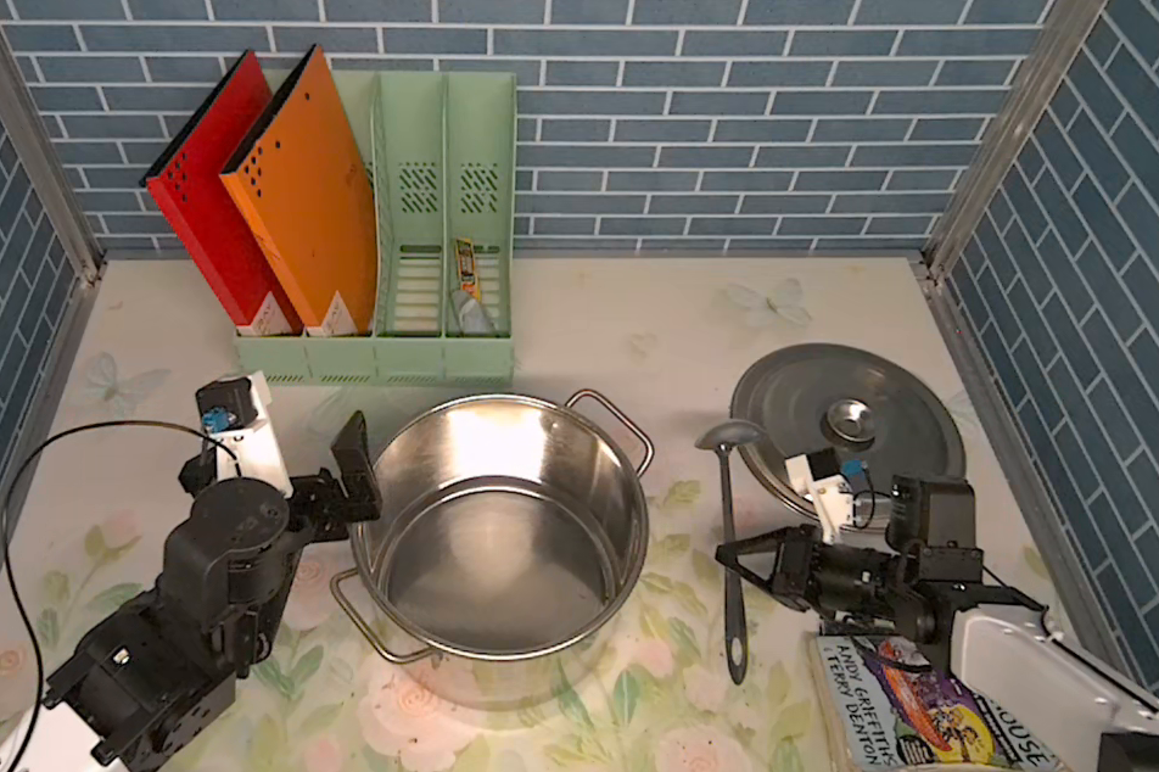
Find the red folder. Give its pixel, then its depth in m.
(188, 175), 0.906 m
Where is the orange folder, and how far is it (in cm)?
(302, 183), 90.9 cm
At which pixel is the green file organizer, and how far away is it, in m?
(442, 151), 1.106 m
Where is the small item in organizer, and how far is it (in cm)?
(474, 313), 114.7 cm
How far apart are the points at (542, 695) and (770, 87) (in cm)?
73.6
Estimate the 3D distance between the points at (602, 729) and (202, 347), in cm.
65.3
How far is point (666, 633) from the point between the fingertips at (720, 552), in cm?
10.9
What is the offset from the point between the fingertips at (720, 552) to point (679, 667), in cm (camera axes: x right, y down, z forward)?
-3.5, 11.6, 1.4
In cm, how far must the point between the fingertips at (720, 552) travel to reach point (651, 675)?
13.9
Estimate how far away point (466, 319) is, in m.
1.139
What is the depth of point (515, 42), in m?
1.017
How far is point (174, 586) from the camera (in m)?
0.523
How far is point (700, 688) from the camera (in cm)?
86.7
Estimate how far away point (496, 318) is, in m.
1.159
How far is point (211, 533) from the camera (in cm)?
51.5
